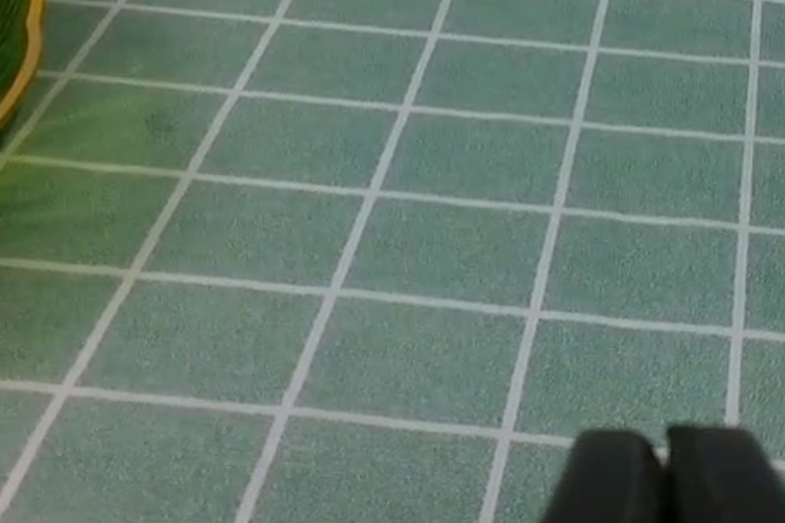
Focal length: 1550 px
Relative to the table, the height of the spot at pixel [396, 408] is 0 centimetres.
